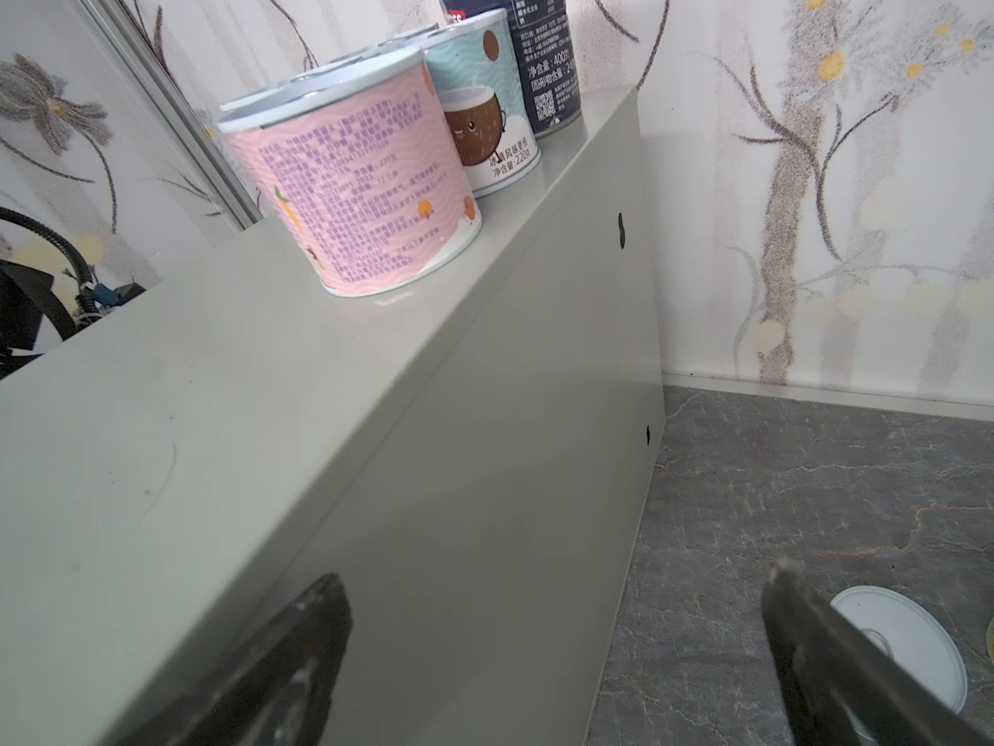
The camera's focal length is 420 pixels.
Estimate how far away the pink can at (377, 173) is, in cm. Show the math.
Actual size ≈ 6.6 cm
Edge pixels: (277, 210), (454, 145)
Size in the image = √((454 − 277)² + (210 − 145)²) = 189 px
Distance = focal length × actual size ÷ size in the image = 420 × 6.6 ÷ 189 = 14.7 cm
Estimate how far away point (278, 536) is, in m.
0.094
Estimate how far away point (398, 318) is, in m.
0.147
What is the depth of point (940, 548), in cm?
36.4
